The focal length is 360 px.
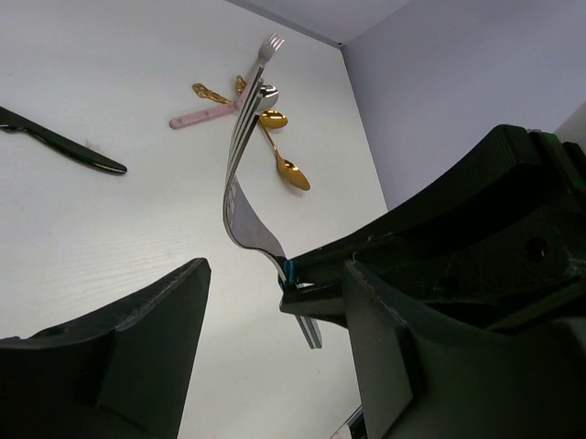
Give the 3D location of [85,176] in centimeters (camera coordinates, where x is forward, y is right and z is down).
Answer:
(35.1, -20.2, -4.8)

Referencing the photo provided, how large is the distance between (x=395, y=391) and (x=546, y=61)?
0.788m

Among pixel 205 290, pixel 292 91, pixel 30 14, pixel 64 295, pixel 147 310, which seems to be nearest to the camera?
pixel 147 310

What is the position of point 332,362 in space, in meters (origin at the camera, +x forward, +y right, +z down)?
(0.560, 0.068, 0.216)

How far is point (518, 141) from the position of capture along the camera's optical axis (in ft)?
0.410

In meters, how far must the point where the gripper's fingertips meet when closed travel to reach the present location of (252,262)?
0.340

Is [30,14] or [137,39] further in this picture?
[137,39]

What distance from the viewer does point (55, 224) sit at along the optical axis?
1.057 ft

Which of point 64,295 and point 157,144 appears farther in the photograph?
point 157,144

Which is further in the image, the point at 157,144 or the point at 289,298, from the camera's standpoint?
the point at 157,144

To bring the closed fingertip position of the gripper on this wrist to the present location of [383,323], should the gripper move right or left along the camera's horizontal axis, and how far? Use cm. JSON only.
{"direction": "right", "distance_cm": 2.9}

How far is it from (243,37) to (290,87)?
118 millimetres

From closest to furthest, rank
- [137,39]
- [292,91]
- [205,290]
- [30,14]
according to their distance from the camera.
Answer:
1. [205,290]
2. [30,14]
3. [137,39]
4. [292,91]

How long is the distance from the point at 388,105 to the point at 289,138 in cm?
35.0

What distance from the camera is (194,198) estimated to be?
0.440 metres

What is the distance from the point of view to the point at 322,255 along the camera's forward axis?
0.552 feet

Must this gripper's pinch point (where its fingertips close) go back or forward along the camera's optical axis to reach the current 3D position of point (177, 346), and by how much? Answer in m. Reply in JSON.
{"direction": "back", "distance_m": 0.042}

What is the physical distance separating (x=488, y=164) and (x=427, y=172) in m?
0.717

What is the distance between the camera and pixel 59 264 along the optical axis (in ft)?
1.039

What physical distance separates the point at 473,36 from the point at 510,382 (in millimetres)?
844

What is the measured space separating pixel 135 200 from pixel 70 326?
332 millimetres

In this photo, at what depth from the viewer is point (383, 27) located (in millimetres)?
819

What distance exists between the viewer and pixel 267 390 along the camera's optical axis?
454mm

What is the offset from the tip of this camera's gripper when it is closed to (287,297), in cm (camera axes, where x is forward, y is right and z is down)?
(1.9, 0.4, 1.7)

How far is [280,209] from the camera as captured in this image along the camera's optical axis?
1.809 ft

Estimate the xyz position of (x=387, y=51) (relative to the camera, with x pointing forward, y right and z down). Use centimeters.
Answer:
(82.0, 22.7, -40.0)

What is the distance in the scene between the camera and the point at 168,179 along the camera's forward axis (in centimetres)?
41.9
